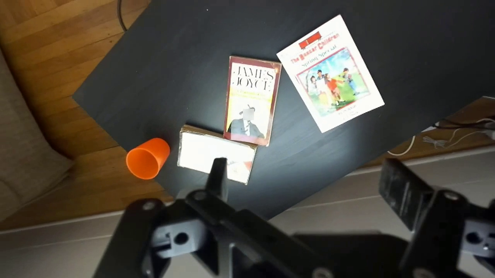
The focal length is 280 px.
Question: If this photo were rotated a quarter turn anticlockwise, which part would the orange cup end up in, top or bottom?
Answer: bottom

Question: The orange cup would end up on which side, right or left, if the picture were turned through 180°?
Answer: right

